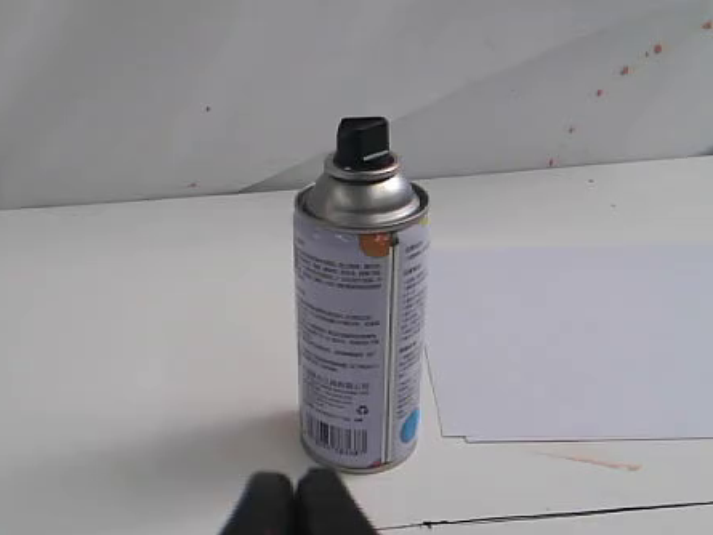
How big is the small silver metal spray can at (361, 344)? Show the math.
Real size: about 16.5 cm
Edge pixels: (361, 117), (361, 473)
Size in pixels = 473 - 117 = 356 px
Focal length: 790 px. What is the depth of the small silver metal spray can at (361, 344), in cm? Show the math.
Depth = focal length * real size / size in pixels = 790 * 16.5 / 356 = 36.6 cm
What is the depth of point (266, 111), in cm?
64.7
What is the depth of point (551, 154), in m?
0.69
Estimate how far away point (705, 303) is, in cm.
50.1
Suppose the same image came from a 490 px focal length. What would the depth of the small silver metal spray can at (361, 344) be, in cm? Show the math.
Depth = focal length * real size / size in pixels = 490 * 16.5 / 356 = 22.7 cm
